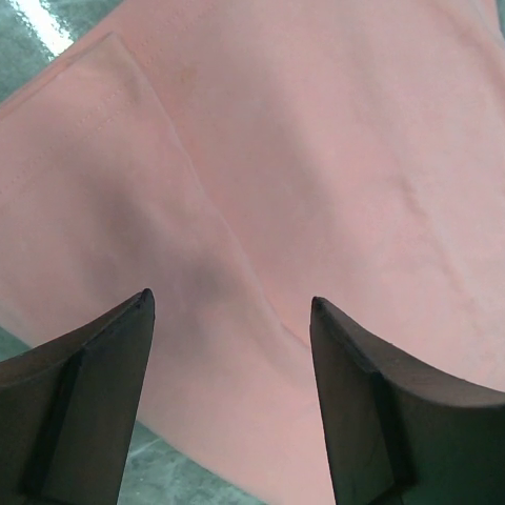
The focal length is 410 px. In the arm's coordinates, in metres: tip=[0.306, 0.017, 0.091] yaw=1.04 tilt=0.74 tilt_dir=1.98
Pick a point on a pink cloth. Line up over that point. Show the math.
Pink cloth: at (239, 158)
Spot straight below the gripper: (164, 247)
Offset right in the picture ≈ 0.042 m
Offset up in the picture ≈ 0.045 m
Picture right, in the arm's axes = (cos(yaw), sin(yaw)) = (cos(1.04), sin(1.04)) = (0.506, 0.862)
Picture up, in the arm's axes = (-sin(yaw), cos(yaw)) = (-0.862, 0.506)
Move = offset right · picture right + offset up · picture up = 0.042 · (0.506, 0.862) + 0.045 · (-0.862, 0.506) = (-0.018, 0.059) m
New position = tip + move = (0.306, 0.017) + (-0.018, 0.059) = (0.288, 0.076) m
Distance to move = √((-0.018)² + 0.059²) = 0.062 m
Already lined up (within 0.02 m)? 0.062 ≥ 0.02, so no
